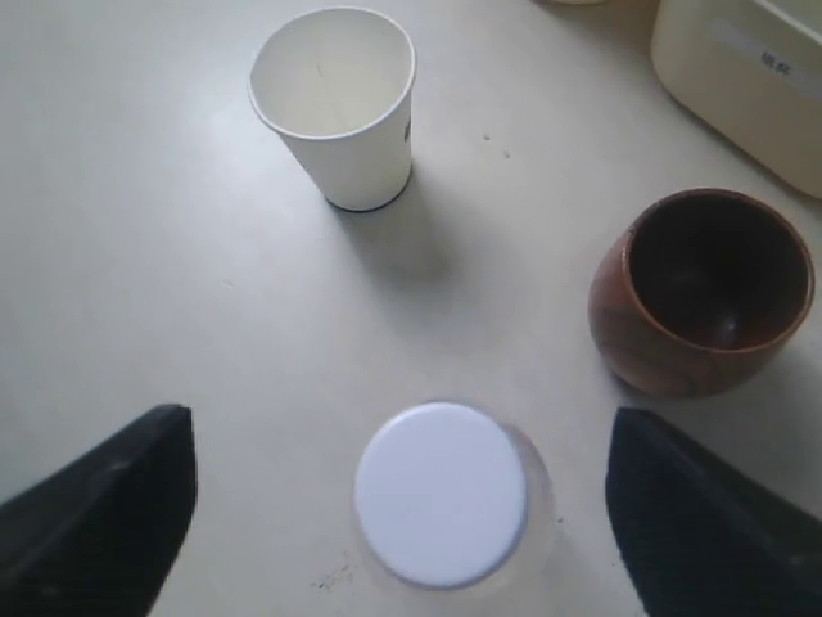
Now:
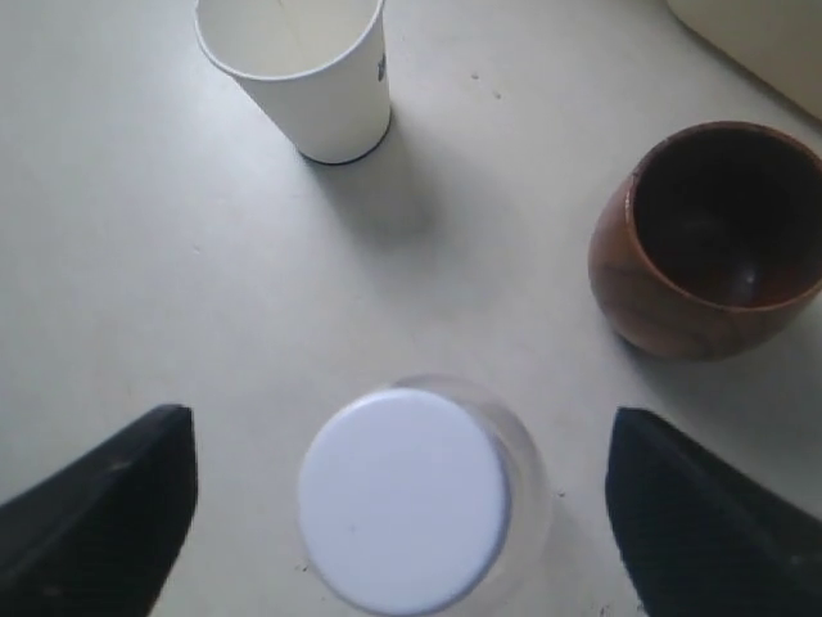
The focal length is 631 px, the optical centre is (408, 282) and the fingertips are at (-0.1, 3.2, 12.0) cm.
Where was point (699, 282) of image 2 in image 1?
[686, 326]
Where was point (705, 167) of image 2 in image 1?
[692, 228]
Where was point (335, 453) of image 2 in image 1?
[387, 453]
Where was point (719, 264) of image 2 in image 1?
[704, 312]
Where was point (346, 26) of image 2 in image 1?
[374, 92]
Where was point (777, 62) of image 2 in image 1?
[757, 137]
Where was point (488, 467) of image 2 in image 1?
[513, 467]
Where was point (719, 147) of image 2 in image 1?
[704, 211]
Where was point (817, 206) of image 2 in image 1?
[788, 265]
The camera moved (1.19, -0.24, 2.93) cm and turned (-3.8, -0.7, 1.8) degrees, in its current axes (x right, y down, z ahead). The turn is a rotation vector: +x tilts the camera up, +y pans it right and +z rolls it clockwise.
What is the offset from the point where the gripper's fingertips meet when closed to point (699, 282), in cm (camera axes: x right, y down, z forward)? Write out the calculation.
In image 1: (686, 326)
Lens distortion: small
Without the rotation = (686, 326) rotated by (3.8, 0.7, -1.8) degrees = (695, 275)
Parallax in y = 275 - 282 = -7 px, too small to triangulate
Depth: about 26.0 cm
Right of the camera: about 11.8 cm
Down from the camera: about 0.0 cm
Offset = (right, down, depth) - fingertips = (11.8, 0.0, 26.0) - (-0.1, 3.2, 12.0) = (11.9, -3.2, 14.0) cm
Between the fingers? no
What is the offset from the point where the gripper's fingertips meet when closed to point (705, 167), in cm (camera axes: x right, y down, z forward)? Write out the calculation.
In image 1: (692, 228)
Lens distortion: small
Without the rotation = (692, 228) rotated by (3.8, 0.7, -1.8) degrees = (701, 176)
Parallax in y = 176 - 167 = 9 px, too small to triangulate
Depth: about 22.9 cm
Right of the camera = (x - centre x) * depth / focal length = (705 - 408) * 22.9 / 631 = 10.8 cm
Down from the camera = (y - centre y) * depth / focal length = (167 - 282) * 22.9 / 631 = -4.2 cm
Offset = (right, down, depth) - fingertips = (10.8, -4.2, 22.9) - (-0.1, 3.2, 12.0) = (10.9, -7.4, 10.9) cm
Between the fingers? no
